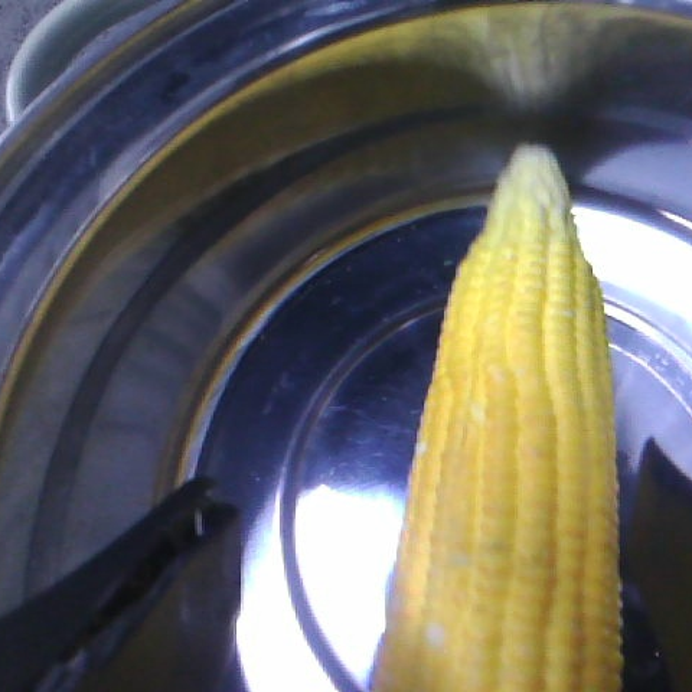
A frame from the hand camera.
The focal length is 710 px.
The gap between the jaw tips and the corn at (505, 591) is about 0.023 meters.
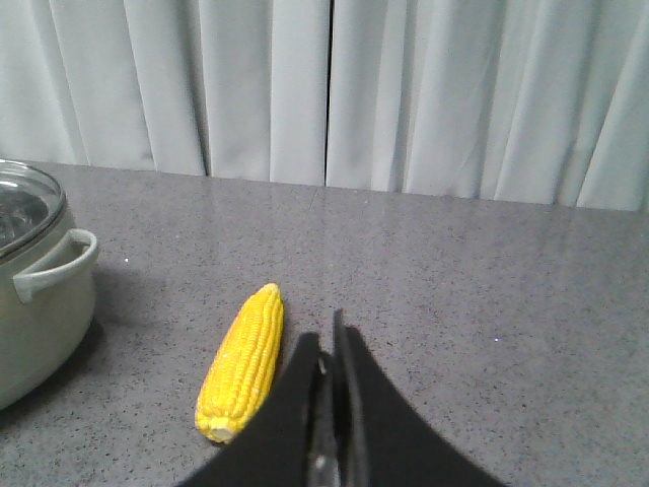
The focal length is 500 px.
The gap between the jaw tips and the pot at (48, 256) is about 0.339 meters.
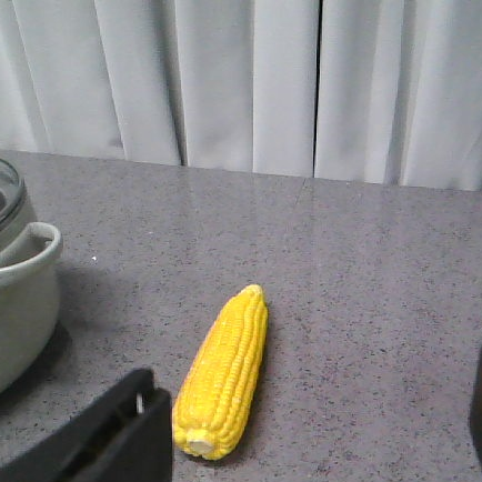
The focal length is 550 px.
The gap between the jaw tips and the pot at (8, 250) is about 0.337 meters.
